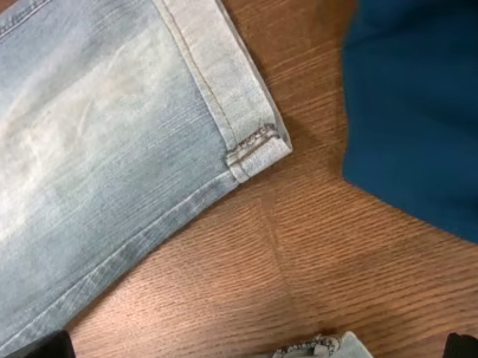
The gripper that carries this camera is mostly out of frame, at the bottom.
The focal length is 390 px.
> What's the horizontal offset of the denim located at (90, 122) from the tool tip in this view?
Close to 12.0 centimetres left.
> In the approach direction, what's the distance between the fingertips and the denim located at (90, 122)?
Roughly 18.6 centimetres ahead of the tips.
